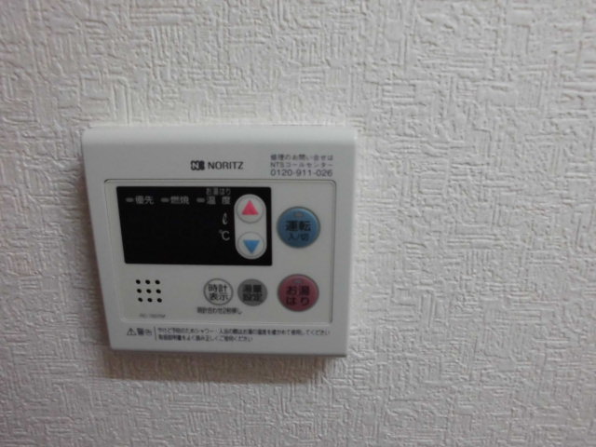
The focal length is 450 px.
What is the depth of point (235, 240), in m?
0.224
